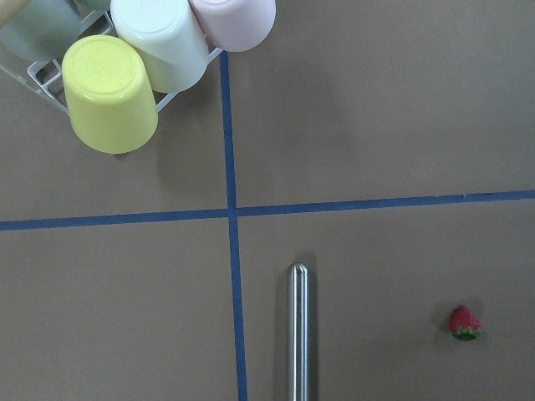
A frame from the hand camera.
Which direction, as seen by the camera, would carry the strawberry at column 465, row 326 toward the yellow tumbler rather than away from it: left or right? left
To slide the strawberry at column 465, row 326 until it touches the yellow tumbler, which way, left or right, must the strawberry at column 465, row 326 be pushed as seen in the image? left
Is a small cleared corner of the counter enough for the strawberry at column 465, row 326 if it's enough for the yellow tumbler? yes
